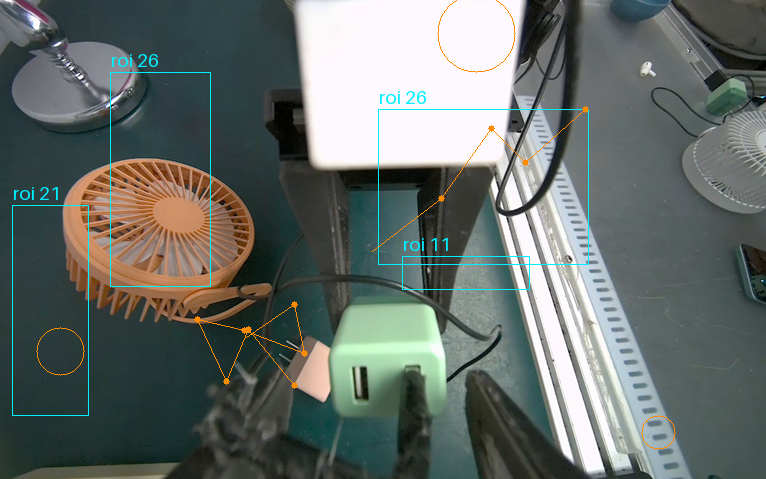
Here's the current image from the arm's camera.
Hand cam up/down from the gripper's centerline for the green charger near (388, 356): up
